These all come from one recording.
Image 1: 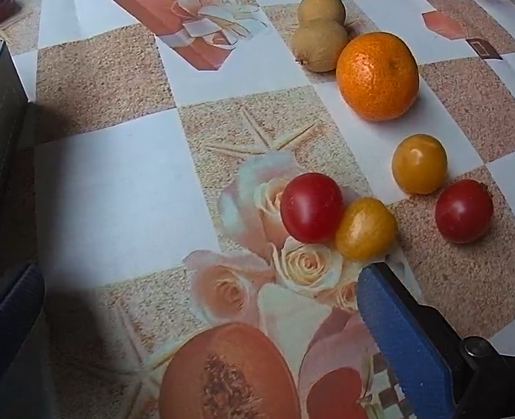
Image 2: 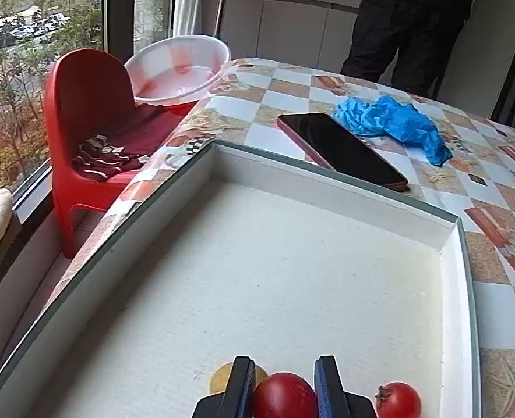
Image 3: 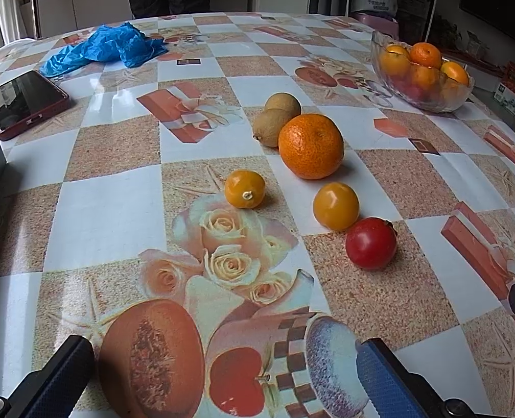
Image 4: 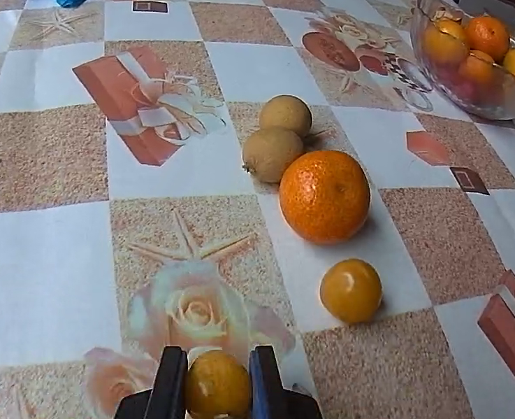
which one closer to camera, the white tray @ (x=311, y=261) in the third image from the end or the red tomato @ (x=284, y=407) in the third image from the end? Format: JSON {"estimate": "red tomato"}
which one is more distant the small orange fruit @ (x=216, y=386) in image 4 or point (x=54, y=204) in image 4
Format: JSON {"estimate": "point (x=54, y=204) in image 4"}
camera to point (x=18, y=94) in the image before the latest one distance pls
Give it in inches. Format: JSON {"estimate_in": 9.8}
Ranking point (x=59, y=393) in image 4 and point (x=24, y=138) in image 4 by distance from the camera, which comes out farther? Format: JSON {"estimate": "point (x=24, y=138) in image 4"}
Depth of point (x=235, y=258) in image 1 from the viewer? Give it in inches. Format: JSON {"estimate_in": 5.0}
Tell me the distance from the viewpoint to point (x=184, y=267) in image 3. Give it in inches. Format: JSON {"estimate_in": 5.2}
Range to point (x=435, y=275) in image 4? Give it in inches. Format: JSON {"estimate_in": 7.3}
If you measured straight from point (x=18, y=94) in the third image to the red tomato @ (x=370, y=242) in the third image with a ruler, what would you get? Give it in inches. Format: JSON {"estimate_in": 13.9}
